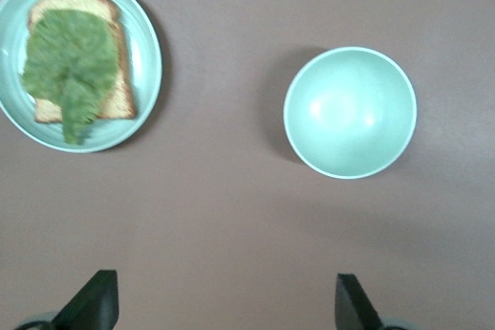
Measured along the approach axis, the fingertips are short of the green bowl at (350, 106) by 10.4 inches.
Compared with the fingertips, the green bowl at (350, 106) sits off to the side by 4.8 inches to the right.
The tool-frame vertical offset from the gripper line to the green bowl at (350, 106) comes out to 3.6 inches up.
